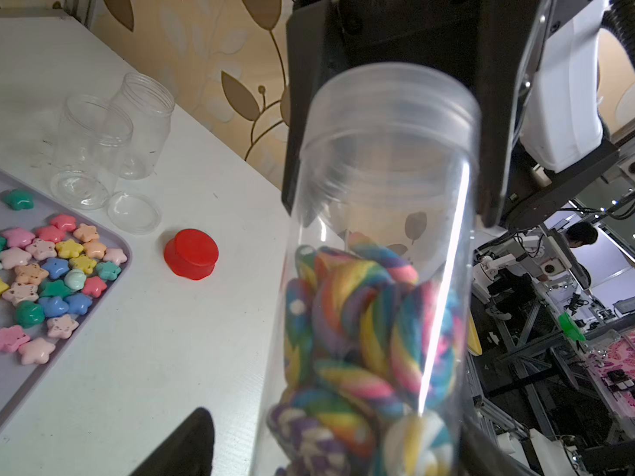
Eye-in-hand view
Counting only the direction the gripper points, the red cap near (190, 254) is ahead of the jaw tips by 31 centimetres.
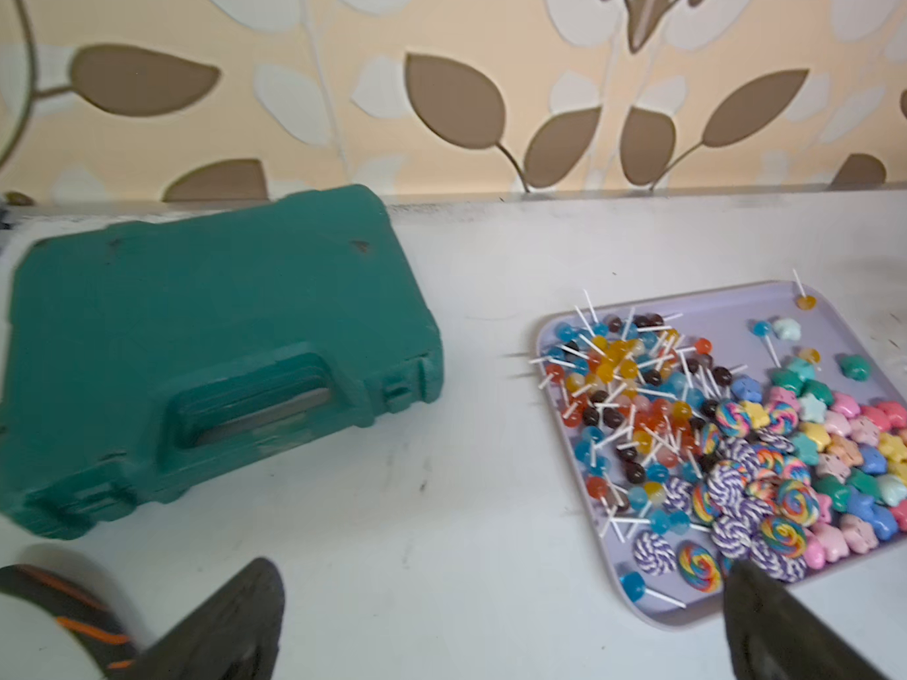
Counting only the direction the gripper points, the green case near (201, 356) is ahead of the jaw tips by 17 centimetres.
